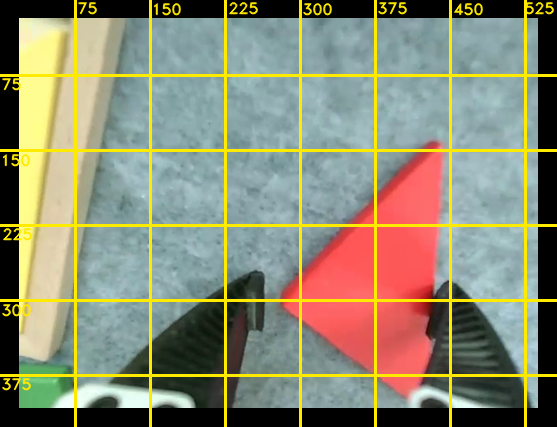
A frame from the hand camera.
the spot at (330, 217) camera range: 12 cm
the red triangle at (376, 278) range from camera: 11 cm
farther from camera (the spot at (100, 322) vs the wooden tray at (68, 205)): the spot at (100, 322)
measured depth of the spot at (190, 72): 10 cm
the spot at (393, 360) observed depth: 12 cm
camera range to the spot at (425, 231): 11 cm
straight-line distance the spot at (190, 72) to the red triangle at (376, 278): 8 cm
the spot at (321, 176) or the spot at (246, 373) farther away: the spot at (246, 373)
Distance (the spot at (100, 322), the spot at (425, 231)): 12 cm
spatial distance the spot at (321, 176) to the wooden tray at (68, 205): 8 cm
